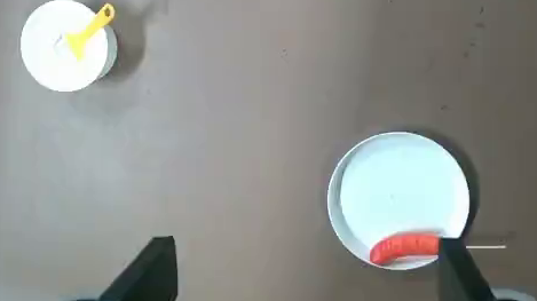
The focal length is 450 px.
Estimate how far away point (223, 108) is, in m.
0.608
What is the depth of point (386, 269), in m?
0.598
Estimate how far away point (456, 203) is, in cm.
58.2
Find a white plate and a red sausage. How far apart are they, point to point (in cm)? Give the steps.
White plate: pixel (397, 182), depth ≈ 59.0 cm
Red sausage: pixel (416, 244), depth ≈ 57.3 cm
Gap across the image ≈ 8.0 cm
Depth gap = 59.0 − 57.3 = 1.7 cm
Straight-line distance = √(gap across the image² + depth gap²) = √(8.0² + 1.7²) = 8.2 cm
